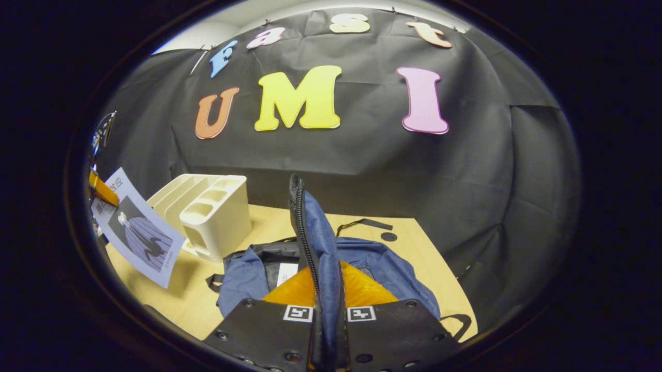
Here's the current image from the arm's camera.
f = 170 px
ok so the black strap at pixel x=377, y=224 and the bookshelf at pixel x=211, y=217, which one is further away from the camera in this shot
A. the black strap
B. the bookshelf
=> A. the black strap
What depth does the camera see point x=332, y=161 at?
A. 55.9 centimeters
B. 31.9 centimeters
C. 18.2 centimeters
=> A. 55.9 centimeters
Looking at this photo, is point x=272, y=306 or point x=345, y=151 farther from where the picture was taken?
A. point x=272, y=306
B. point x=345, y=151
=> B. point x=345, y=151
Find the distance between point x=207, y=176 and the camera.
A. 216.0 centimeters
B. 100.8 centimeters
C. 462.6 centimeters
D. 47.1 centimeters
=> D. 47.1 centimeters
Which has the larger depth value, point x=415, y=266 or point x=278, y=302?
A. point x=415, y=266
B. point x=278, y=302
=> A. point x=415, y=266
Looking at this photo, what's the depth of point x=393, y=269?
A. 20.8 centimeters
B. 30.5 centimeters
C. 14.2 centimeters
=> B. 30.5 centimeters
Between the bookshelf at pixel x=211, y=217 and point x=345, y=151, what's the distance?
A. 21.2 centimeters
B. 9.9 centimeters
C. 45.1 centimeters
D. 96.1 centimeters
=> C. 45.1 centimeters
